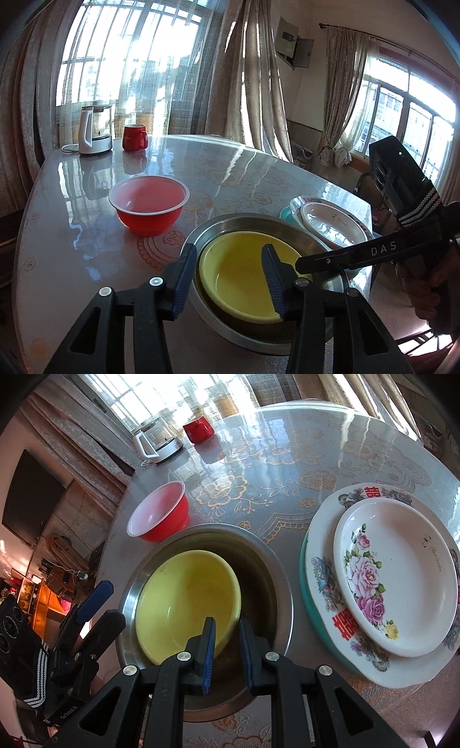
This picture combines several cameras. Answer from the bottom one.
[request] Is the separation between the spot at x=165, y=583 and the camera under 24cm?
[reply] Yes
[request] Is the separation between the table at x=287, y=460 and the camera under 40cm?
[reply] Yes
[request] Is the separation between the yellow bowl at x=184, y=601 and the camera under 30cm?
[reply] Yes
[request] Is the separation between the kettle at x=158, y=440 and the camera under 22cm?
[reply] No
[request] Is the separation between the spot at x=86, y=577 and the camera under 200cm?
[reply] Yes
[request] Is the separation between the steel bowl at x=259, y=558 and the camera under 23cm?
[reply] Yes
